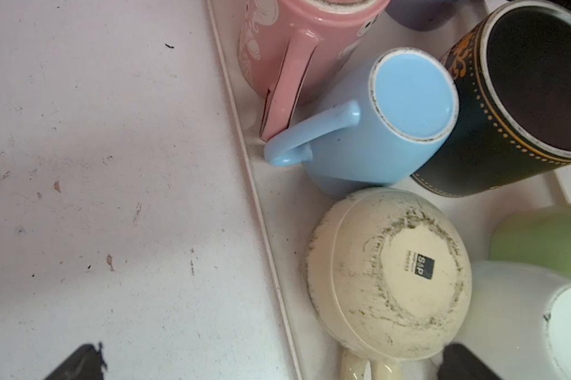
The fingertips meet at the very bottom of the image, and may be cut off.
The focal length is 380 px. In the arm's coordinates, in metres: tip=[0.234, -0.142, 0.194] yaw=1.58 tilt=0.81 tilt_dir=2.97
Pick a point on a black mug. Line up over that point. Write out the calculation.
Black mug: at (547, 58)
Where the gripper would land: (217, 321)
Error right in the image ≈ 0.204 m
Error up in the image ≈ 0.155 m
Image right, in the arm's axes = (cos(yaw), sin(yaw)) = (cos(1.58), sin(1.58)) = (-0.009, 1.000)
Image up, in the arm's axes = (-sin(yaw), cos(yaw)) = (-1.000, -0.009)
Move = error right × image right + error up × image up = 0.204 × (-0.009, 1.000) + 0.155 × (-1.000, -0.009) = (-0.157, 0.203) m
Target = tip + move = (0.234, -0.142) + (-0.157, 0.203) = (0.077, 0.061) m
Length of the move = √((-0.157)² + 0.203²) = 0.257 m
Lined up before the move (within 0.02 m)? 0.257 ≥ 0.02, so no
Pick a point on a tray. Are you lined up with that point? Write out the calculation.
Tray: at (292, 204)
Where the gripper would land: (217, 321)
Error right in the image ≈ 0.055 m
Error up in the image ≈ 0.079 m
Image right, in the arm's axes = (cos(yaw), sin(yaw)) = (cos(1.58), sin(1.58)) = (-0.009, 1.000)
Image up, in the arm's axes = (-sin(yaw), cos(yaw)) = (-1.000, -0.009)
Move = error right × image right + error up × image up = 0.055 × (-0.009, 1.000) + 0.079 × (-1.000, -0.009) = (-0.079, 0.054) m
Target = tip + move = (0.234, -0.142) + (-0.079, 0.054) = (0.155, -0.088) m
Length of the move = √((-0.079)² + 0.054²) = 0.096 m
Lined up (within 0.02 m)? 0.096 ≥ 0.02, so no
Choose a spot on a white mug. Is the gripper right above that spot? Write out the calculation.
White mug: at (386, 260)
Where the gripper would land: (217, 321)
Error right in the image ≈ 0.082 m
Error up in the image ≈ 0.033 m
Image right, in the arm's axes = (cos(yaw), sin(yaw)) = (cos(1.58), sin(1.58)) = (-0.009, 1.000)
Image up, in the arm's axes = (-sin(yaw), cos(yaw)) = (-1.000, -0.009)
Move = error right × image right + error up × image up = 0.082 × (-0.009, 1.000) + 0.033 × (-1.000, -0.009) = (-0.034, 0.082) m
Target = tip + move = (0.234, -0.142) + (-0.034, 0.082) = (0.200, -0.060) m
Length of the move = √((-0.034)² + 0.082²) = 0.089 m
Lined up (within 0.02 m)? 0.089 ≥ 0.02, so no
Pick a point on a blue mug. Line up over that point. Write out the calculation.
Blue mug: at (382, 121)
Where the gripper would land: (217, 321)
Error right in the image ≈ 0.079 m
Error up in the image ≈ 0.101 m
Image right, in the arm's axes = (cos(yaw), sin(yaw)) = (cos(1.58), sin(1.58)) = (-0.009, 1.000)
Image up, in the arm's axes = (-sin(yaw), cos(yaw)) = (-1.000, -0.009)
Move = error right × image right + error up × image up = 0.079 × (-0.009, 1.000) + 0.101 × (-1.000, -0.009) = (-0.102, 0.078) m
Target = tip + move = (0.234, -0.142) + (-0.102, 0.078) = (0.132, -0.064) m
Length of the move = √((-0.102)² + 0.078²) = 0.128 m
Lined up before the move (within 0.02 m)? 0.128 ≥ 0.02, so no
